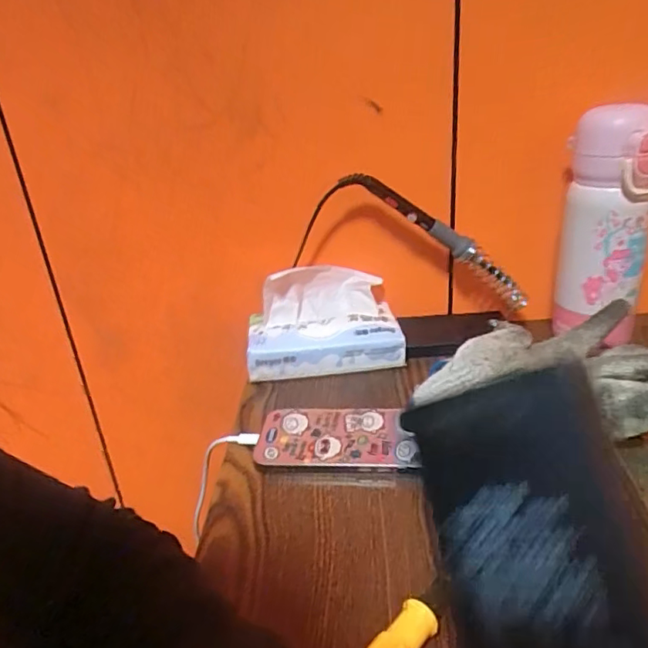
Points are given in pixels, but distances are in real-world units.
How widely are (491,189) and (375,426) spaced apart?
335 mm

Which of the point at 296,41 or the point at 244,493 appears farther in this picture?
the point at 244,493

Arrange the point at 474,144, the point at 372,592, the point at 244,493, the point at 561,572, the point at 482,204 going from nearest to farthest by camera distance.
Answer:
the point at 561,572
the point at 372,592
the point at 244,493
the point at 474,144
the point at 482,204

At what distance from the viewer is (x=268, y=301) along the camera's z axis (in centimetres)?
54.8

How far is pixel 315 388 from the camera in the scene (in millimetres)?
529

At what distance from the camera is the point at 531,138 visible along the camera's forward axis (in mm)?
513

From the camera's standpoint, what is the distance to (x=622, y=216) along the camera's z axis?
43.8 cm

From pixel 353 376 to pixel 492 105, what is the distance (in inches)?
10.56

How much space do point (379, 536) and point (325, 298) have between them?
26.9cm

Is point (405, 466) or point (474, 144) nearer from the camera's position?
point (405, 466)

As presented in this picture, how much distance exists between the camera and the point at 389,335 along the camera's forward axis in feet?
1.70

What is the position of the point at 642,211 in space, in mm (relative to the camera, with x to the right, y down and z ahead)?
(253, -89, 434)

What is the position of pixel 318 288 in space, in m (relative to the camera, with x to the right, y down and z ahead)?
(-0.006, -0.036, 0.565)

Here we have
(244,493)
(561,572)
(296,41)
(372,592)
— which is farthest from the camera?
(244,493)

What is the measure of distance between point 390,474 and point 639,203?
0.941 ft

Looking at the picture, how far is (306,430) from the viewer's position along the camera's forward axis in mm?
444

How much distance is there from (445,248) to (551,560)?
0.46m

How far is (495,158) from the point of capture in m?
0.56

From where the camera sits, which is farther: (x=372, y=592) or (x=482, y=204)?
(x=482, y=204)

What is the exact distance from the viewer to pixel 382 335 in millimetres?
516

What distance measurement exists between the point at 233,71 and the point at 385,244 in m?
0.23

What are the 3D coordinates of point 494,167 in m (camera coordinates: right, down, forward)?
(0.181, -0.167, 0.580)

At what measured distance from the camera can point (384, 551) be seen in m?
0.34
